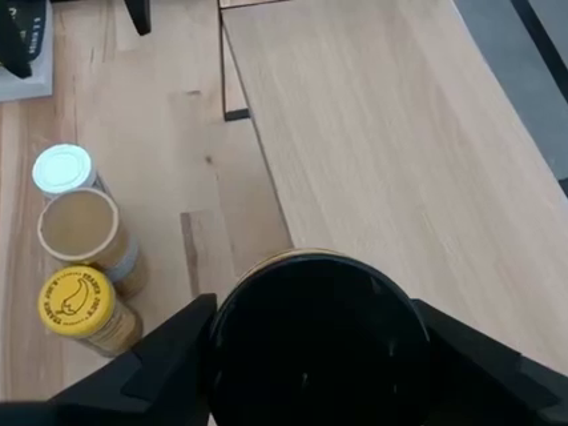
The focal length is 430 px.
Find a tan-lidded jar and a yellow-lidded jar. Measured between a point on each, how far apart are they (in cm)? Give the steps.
Tan-lidded jar: pixel (81, 232), depth ≈ 31.3 cm
Yellow-lidded jar: pixel (85, 314), depth ≈ 28.9 cm
Gap in the image plane ≈ 5.8 cm
Depth gap = 31.3 - 28.9 = 2.4 cm
Total distance = sqrt(gap in the image plane^2 + depth gap^2) = sqrt(5.8^2 + 2.4^2) = 6.3 cm
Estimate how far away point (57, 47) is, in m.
0.519
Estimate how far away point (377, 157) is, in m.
0.303
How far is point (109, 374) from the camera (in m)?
0.066
